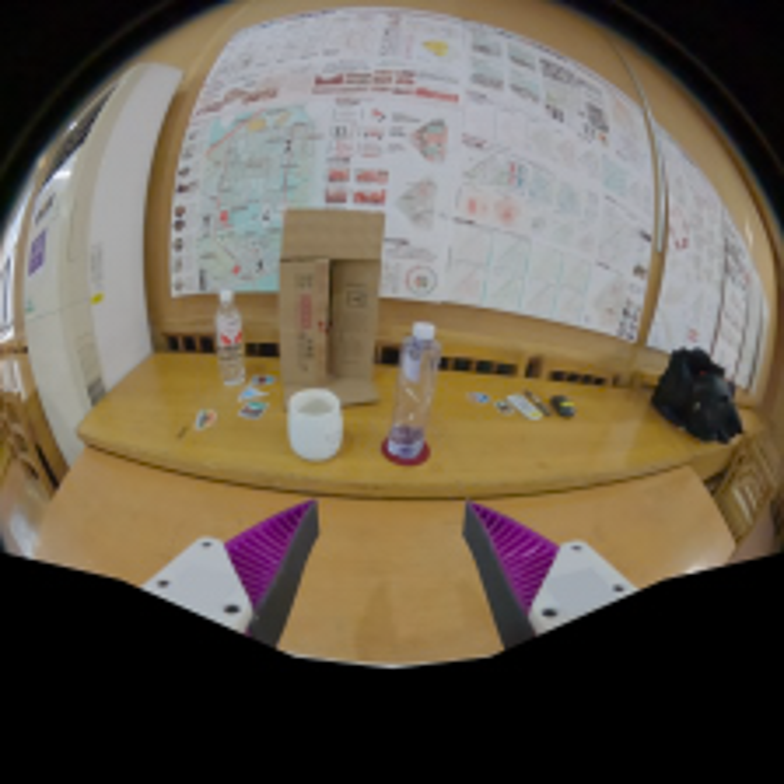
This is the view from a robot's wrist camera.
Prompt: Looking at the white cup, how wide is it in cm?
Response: 8.4 cm

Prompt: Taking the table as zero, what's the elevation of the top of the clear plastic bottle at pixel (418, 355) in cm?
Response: 22.7 cm

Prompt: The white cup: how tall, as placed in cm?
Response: 9.9 cm

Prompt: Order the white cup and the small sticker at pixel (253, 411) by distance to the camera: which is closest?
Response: the white cup

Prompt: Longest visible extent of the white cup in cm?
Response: 11.9 cm

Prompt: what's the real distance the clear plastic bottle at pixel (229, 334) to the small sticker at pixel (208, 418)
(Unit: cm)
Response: 19.3 cm

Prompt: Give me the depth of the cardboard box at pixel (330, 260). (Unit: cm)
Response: 62.4 cm

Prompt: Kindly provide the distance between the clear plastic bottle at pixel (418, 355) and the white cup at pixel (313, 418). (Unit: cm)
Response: 18.1 cm

